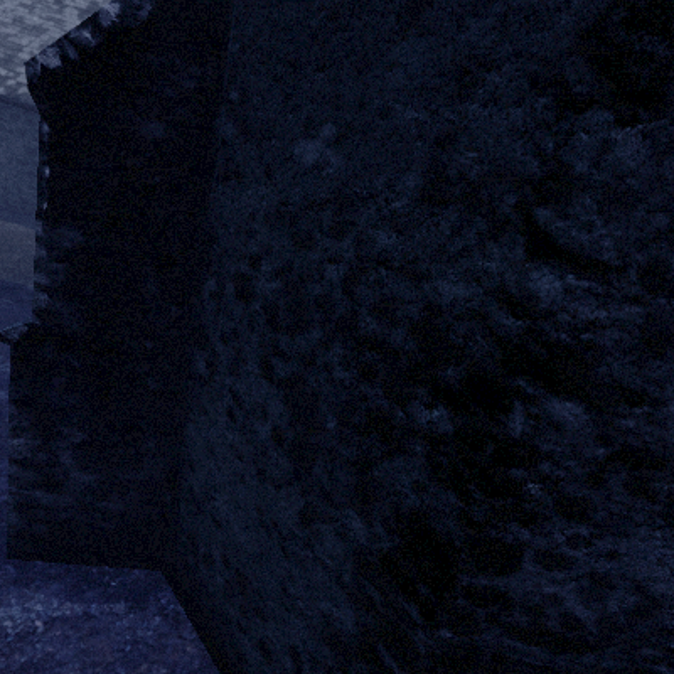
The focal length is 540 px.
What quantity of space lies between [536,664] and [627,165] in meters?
2.23

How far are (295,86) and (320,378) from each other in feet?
5.30

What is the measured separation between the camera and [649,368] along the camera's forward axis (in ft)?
6.18

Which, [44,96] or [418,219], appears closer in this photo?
[418,219]

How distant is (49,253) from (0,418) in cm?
401

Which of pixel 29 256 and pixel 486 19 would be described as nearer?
pixel 486 19

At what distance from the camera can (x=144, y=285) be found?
173 inches

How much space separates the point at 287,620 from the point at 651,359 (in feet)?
9.36

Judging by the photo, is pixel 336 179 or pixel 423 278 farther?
pixel 336 179

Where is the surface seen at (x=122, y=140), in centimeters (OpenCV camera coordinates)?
(-140, -128, 408)

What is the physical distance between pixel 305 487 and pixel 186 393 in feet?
5.81

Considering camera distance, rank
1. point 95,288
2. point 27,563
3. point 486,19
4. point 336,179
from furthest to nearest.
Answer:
point 27,563
point 95,288
point 336,179
point 486,19

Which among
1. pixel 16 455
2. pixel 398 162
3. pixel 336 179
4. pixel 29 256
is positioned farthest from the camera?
pixel 29 256

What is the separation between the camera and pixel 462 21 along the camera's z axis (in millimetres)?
2301

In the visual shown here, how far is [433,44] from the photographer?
2424mm

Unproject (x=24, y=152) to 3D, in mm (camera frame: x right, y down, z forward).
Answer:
(-8275, -4801, 16683)

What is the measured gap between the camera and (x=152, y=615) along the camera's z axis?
4790 mm

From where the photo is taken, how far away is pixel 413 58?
2.52 m

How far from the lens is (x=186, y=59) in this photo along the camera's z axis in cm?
394

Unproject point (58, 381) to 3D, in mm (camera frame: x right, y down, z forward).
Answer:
(-2185, 399, 4624)

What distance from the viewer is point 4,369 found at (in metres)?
8.47

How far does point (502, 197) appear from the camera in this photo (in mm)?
2127

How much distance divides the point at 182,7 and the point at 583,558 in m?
3.98
